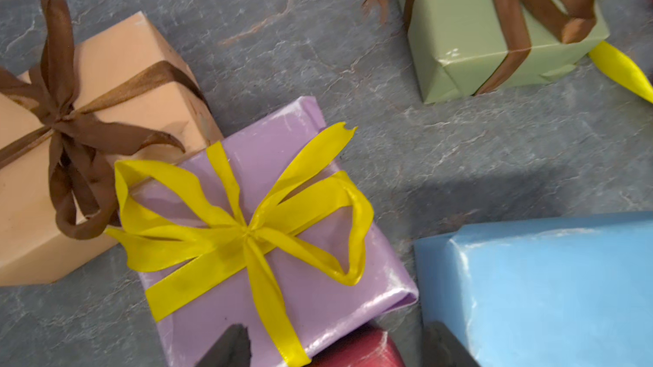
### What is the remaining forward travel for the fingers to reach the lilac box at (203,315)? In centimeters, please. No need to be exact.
around 5 centimeters

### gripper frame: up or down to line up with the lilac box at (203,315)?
down

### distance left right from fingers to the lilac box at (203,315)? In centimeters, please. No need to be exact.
7 centimeters left

